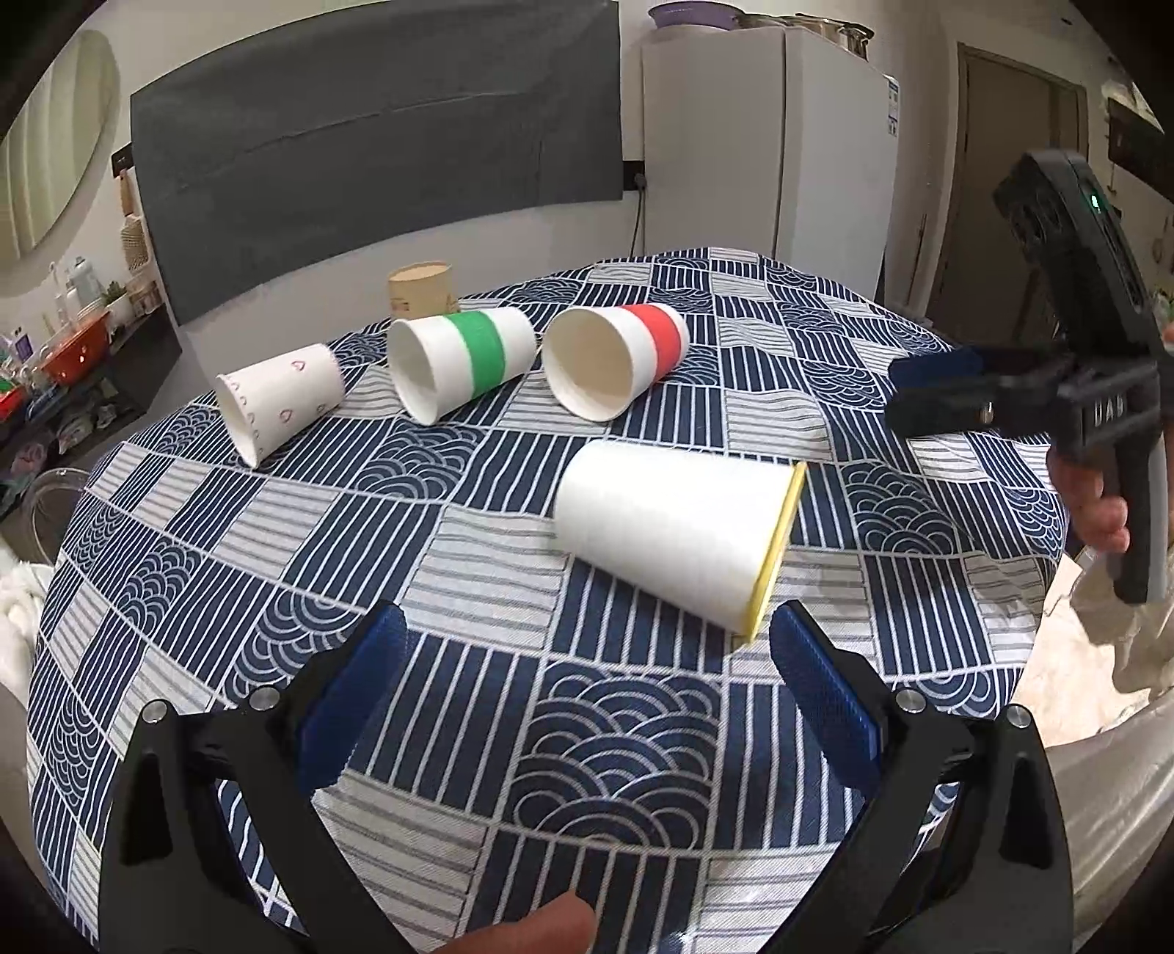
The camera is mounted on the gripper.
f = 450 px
### Which of the heart-print cup at (279, 401) or the red-banded cup at (613, 360) does not have the other one to its left, from the camera's view?
the heart-print cup

### Would the red-banded cup at (613, 360) have to move leftward in the image to sit directly above or below the heart-print cup at (279, 401)?
yes

